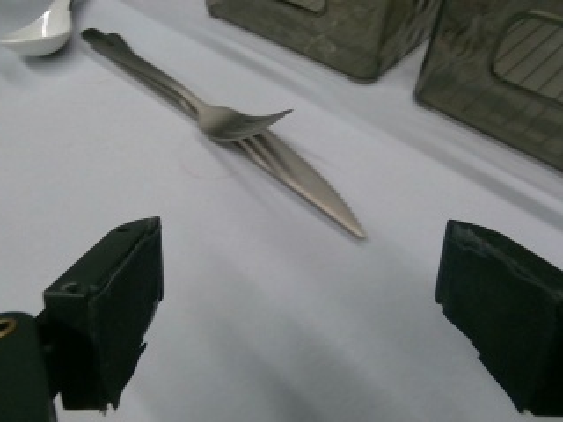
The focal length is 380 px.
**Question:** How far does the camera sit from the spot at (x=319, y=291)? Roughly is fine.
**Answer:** Around 0.15 m.

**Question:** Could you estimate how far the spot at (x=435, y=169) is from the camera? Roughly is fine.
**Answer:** 0.19 m or so.

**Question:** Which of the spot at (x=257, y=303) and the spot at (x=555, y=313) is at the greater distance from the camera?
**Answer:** The spot at (x=257, y=303) is the farther one.

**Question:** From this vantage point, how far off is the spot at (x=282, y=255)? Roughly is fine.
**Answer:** It's roughly 0.16 m from the lens.

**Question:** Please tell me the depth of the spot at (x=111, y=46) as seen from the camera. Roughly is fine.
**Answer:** I'd estimate 0.25 m.

